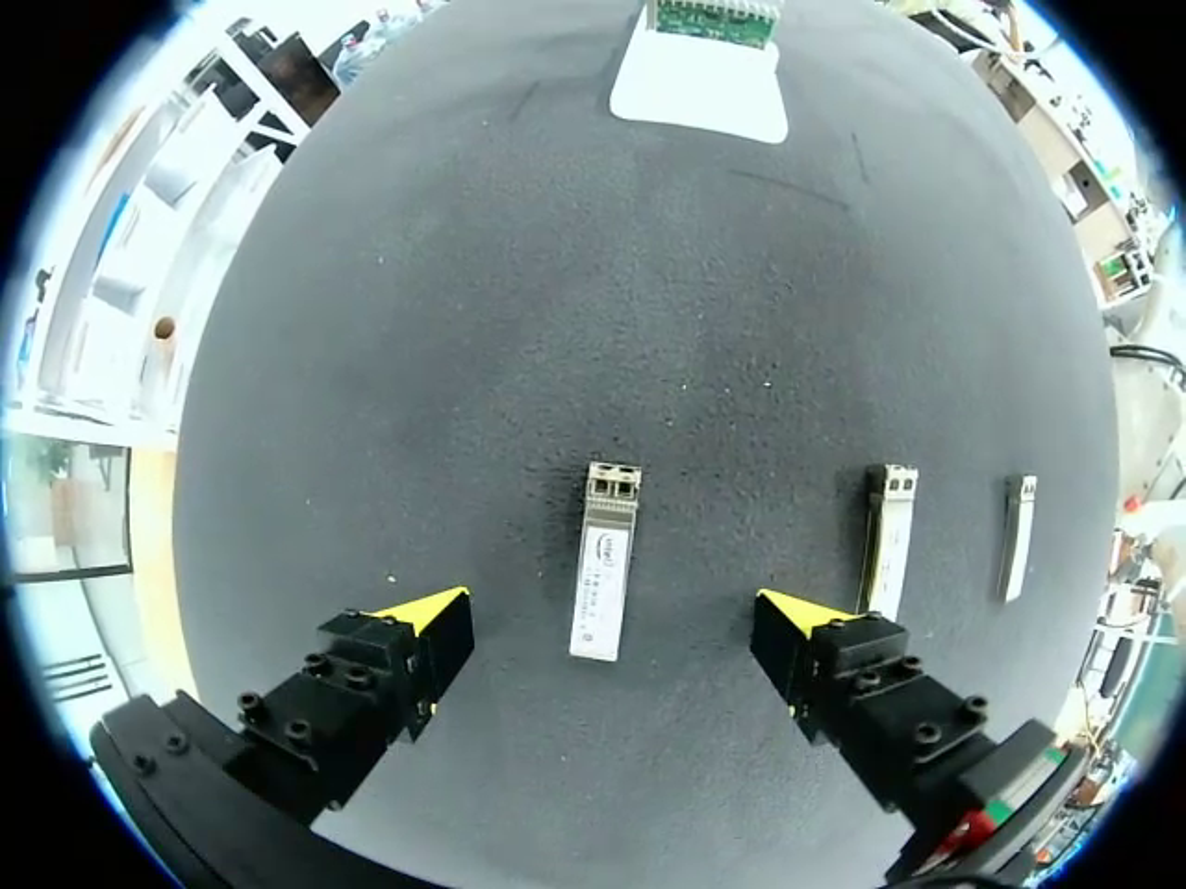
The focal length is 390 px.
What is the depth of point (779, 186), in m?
0.119
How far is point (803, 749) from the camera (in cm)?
10.0
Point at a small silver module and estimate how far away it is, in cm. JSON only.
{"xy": [612, 486], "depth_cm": 10.4}
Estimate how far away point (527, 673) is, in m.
0.108
